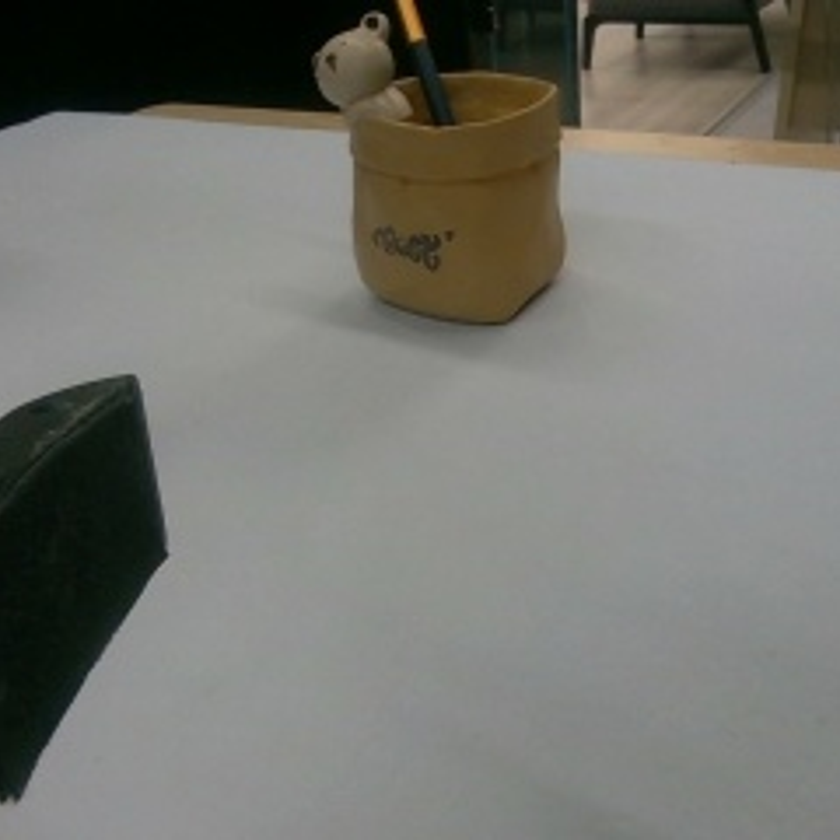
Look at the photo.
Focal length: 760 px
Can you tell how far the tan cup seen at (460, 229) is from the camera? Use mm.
272 mm.

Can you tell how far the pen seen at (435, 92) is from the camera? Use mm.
298 mm.

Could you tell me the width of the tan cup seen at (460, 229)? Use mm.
77 mm.

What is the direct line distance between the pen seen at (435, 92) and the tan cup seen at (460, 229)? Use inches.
2.6 in.

